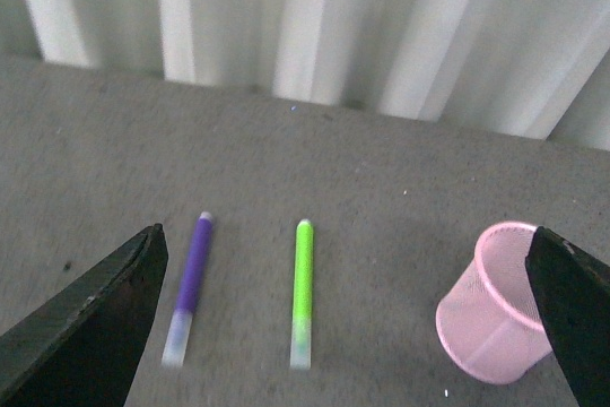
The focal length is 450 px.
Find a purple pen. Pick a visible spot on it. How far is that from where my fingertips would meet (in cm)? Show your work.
Where the fingertips would meet: pixel (341, 245), depth ≈ 10.2 cm
Purple pen: pixel (173, 355), depth ≈ 32.7 cm
Ahead = object depth - fingertip depth = 32.7 - 10.2 = 22.5 cm
Right of the fingertips ≈ -10.3 cm
Down from the fingertips ≈ 12.8 cm
Distance = √(ahead² + right² + down²) = √(22.5² + (-10.3)² + 12.8²) = 27.9 cm
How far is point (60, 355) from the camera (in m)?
0.063
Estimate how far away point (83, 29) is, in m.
0.546
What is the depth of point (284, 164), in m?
0.500
